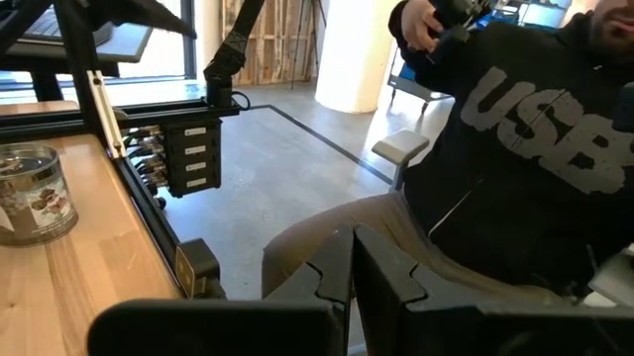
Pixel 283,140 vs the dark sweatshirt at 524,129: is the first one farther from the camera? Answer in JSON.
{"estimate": true}
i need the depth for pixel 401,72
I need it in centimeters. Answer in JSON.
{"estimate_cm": 349.1}
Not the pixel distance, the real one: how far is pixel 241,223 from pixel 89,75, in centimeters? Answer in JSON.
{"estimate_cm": 118.4}
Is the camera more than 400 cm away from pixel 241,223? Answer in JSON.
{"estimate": false}
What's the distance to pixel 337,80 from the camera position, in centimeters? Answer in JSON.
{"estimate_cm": 330.2}
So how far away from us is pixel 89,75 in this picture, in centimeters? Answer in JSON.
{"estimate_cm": 53.0}
